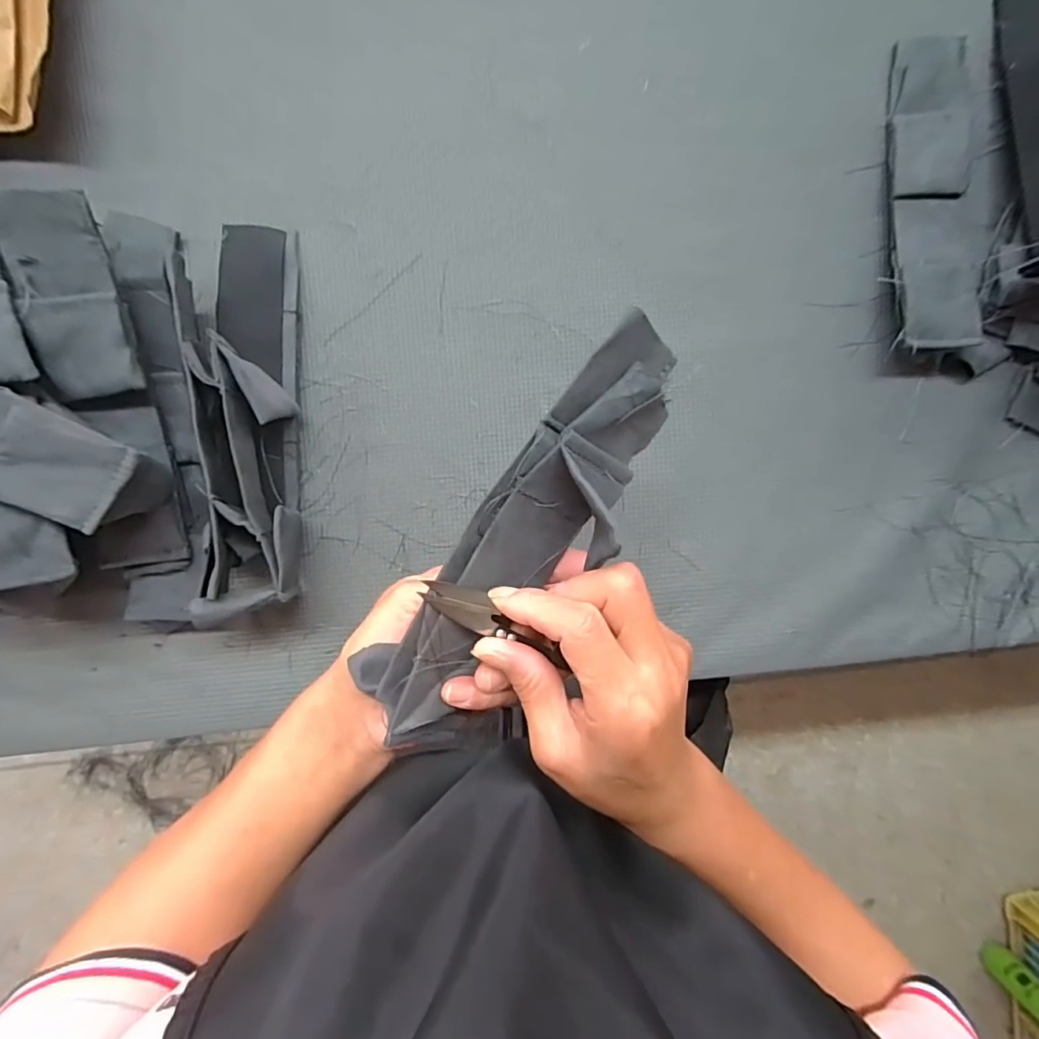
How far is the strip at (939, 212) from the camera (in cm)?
33.9
